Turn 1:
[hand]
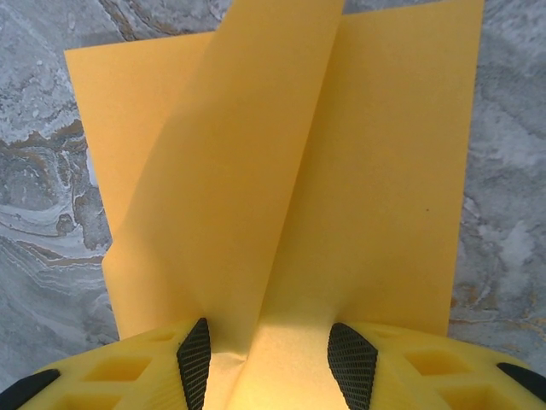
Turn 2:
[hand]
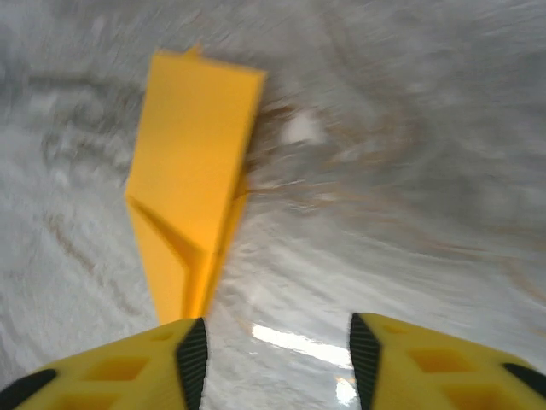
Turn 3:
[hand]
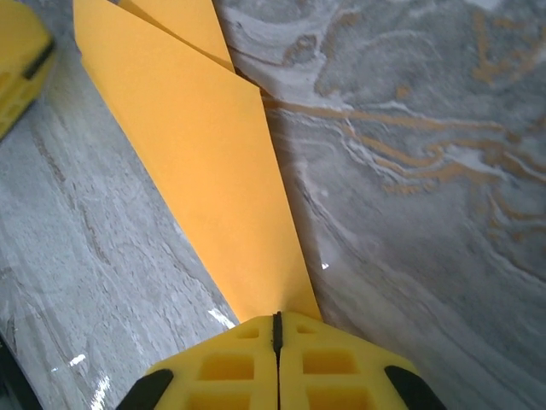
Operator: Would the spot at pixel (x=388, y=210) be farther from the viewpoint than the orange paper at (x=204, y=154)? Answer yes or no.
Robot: No
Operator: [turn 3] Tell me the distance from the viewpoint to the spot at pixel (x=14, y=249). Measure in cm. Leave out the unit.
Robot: 24.3
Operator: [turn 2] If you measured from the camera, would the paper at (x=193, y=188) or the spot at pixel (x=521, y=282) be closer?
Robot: spot at pixel (x=521, y=282)
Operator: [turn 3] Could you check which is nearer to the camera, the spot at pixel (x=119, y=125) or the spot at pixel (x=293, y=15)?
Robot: spot at pixel (x=293, y=15)
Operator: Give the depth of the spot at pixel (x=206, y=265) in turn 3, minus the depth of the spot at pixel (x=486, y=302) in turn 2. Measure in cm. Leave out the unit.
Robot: -2.4
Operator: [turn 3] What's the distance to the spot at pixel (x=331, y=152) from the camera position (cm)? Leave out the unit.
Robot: 8.0
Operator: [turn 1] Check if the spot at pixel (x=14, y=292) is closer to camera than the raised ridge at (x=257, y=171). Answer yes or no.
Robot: No
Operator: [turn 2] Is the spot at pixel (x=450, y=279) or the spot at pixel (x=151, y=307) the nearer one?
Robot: spot at pixel (x=450, y=279)
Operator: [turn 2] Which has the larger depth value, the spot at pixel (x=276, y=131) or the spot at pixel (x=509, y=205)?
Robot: spot at pixel (x=276, y=131)
